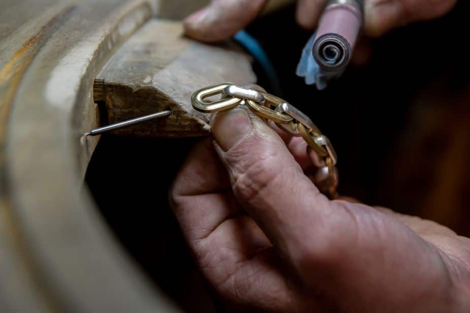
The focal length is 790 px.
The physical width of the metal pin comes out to 0.2 centimeters.
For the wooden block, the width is 5.8 centimeters.
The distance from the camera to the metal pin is 26.6 centimeters.
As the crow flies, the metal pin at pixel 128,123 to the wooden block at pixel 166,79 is 2.3 centimeters.
